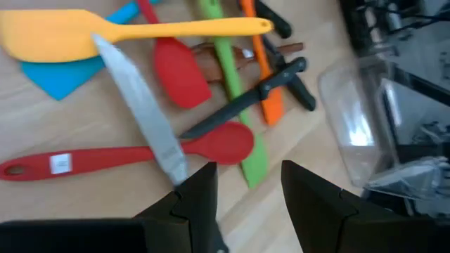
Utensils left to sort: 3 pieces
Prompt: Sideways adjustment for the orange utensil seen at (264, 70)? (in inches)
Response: right 1.3

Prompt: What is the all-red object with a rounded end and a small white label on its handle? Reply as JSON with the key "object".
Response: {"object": "spoon"}

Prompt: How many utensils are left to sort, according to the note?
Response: 3 pieces are left.

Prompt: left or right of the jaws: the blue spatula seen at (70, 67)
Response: left

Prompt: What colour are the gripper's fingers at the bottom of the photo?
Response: The gripper's fingers are black.

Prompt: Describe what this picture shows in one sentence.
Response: A black gripper is held over a pale table scattered with colourful kitchen utensils, with a clear plastic container and some dark equipment off to the right.

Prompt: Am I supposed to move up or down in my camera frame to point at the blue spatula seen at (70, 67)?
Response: up

